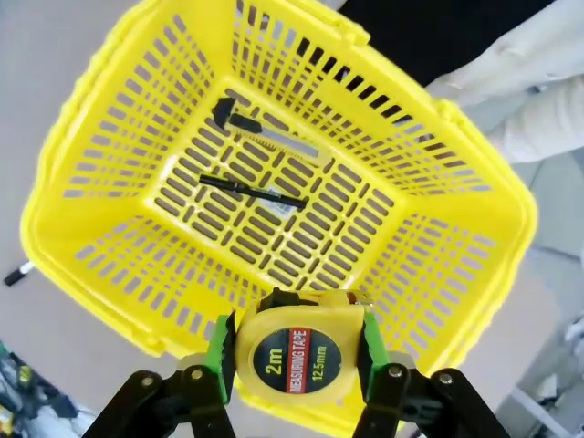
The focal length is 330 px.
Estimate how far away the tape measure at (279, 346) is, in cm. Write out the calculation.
True size ≈ 5.4 cm
Edge pixels: (235, 346), (358, 348)
Size in pixels = √((358 − 235)² + (348 − 346)²) = 123 px
Distance = focal length × true size / size in pixels = 330 × 5.4 / 123 = 14.5 cm
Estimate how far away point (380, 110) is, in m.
0.25
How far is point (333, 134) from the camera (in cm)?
36.4
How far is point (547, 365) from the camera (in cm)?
165.3
